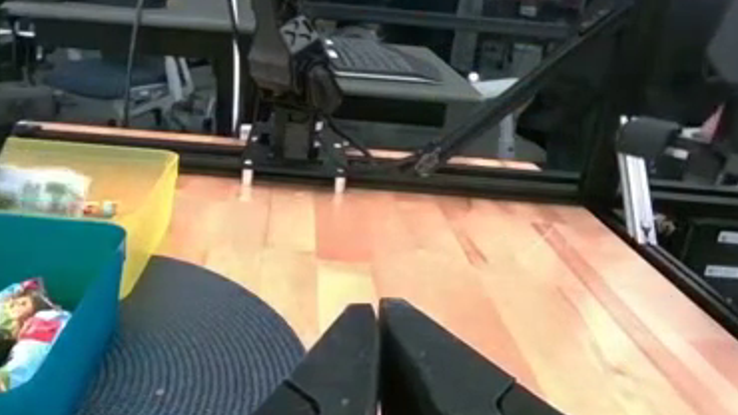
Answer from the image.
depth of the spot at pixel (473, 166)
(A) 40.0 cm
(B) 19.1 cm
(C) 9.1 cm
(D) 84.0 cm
D
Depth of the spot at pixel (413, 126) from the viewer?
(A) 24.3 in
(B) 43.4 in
B
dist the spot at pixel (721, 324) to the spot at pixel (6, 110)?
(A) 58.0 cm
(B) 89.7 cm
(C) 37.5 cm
A
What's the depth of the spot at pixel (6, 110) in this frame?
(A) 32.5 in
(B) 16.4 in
B
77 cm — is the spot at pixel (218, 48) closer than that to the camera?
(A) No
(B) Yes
A
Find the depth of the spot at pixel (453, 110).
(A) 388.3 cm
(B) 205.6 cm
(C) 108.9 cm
C
